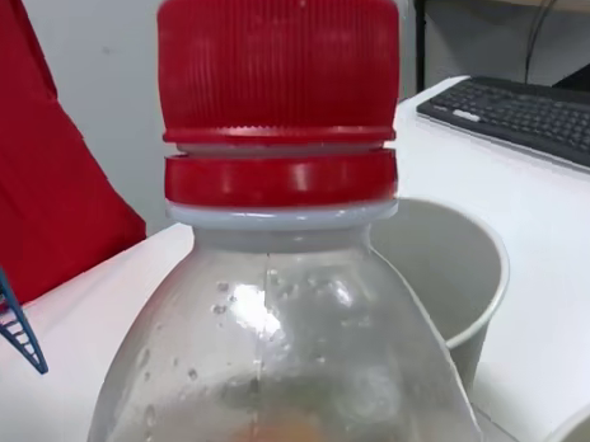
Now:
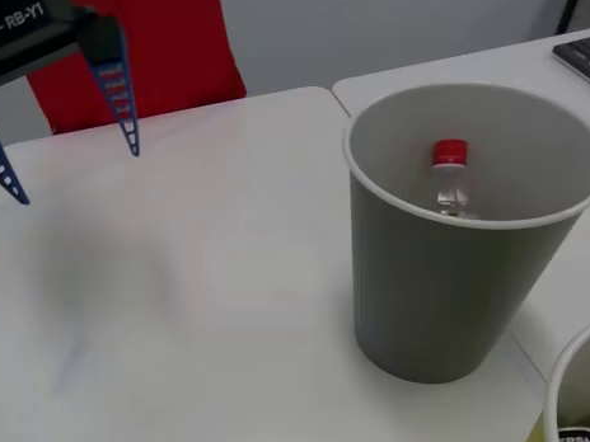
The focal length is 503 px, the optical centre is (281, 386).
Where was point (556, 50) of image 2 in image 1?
[419, 108]
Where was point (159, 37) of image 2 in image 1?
[51, 214]
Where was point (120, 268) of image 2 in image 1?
out of view
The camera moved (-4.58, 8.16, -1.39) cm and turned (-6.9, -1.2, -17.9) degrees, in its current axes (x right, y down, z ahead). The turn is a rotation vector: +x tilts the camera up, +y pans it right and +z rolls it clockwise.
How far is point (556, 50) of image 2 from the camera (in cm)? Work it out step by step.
Same point in image 1: (419, 108)
Lens distortion: too large to triangulate
Depth by eye ~ 91.7 cm
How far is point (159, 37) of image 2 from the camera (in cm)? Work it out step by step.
Same point in image 1: (51, 214)
Lens distortion: too large to triangulate
Depth by eye ~ 79.1 cm
